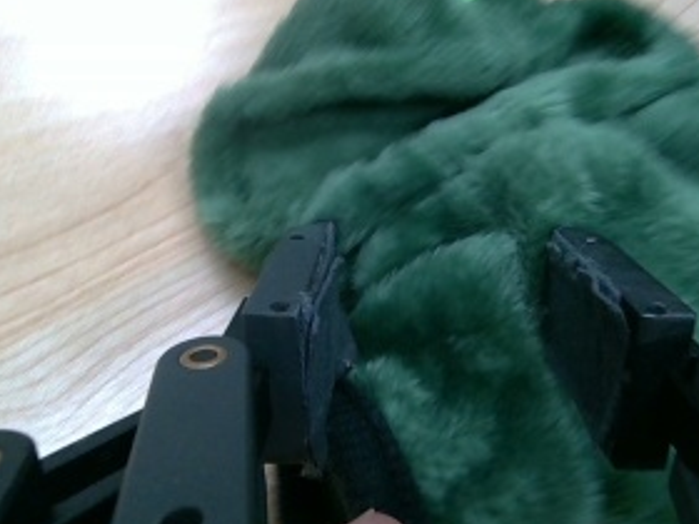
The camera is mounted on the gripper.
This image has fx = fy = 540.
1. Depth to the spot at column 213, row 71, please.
15 cm.
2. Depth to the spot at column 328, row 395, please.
8 cm.
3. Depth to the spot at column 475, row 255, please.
9 cm.
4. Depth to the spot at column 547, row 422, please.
9 cm.
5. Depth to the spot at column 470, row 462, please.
9 cm.
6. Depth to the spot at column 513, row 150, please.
10 cm.
